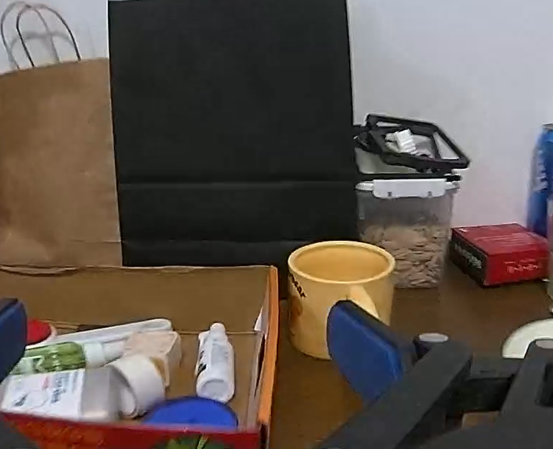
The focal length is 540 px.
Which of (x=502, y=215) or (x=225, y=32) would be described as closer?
(x=225, y=32)

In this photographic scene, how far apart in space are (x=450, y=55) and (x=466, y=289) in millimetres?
272

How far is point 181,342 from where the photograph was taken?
481mm

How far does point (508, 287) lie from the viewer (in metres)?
0.57

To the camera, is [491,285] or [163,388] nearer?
[163,388]

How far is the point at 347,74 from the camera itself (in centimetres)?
50.8

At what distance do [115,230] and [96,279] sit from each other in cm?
12.5

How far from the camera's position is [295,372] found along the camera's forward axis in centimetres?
44.3

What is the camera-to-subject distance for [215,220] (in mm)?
565

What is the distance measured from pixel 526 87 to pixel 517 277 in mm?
231

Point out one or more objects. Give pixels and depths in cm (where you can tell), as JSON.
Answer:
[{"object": "translucent bottle", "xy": [52, 391], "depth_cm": 32.9}, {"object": "yellow mug", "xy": [339, 295]}, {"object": "food jar", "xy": [405, 237], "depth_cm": 56.6}, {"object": "small white bottle", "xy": [214, 362], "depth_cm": 40.8}]

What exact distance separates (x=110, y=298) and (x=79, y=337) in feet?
0.22

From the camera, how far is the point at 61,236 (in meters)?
0.62

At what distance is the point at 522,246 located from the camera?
0.58 metres

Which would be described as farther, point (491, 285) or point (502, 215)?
point (502, 215)

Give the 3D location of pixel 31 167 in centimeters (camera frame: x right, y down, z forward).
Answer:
(-30.1, -6.8, 61.3)

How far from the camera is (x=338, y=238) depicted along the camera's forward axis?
559 millimetres

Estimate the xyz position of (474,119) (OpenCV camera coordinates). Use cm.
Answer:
(24.8, -12.3, 62.5)
